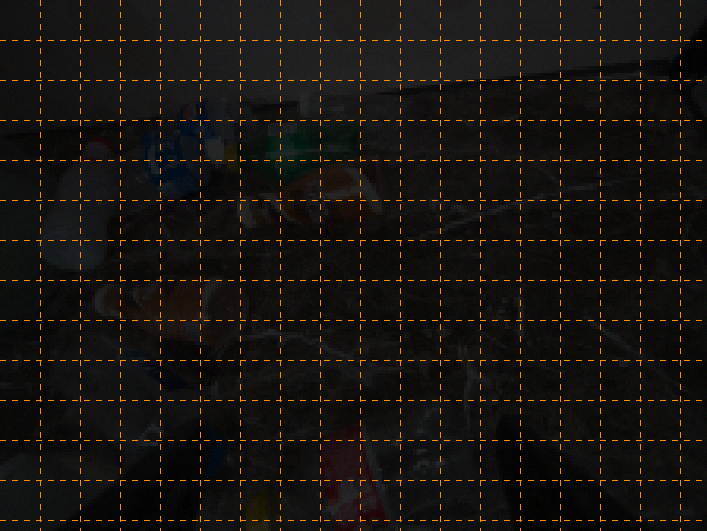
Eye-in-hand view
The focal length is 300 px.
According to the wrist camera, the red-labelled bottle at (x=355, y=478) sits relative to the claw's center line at 0.113 m down.
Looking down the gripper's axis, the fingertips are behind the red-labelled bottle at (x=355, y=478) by 0.049 m.
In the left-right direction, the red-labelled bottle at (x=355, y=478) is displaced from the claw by 0.004 m to the right.
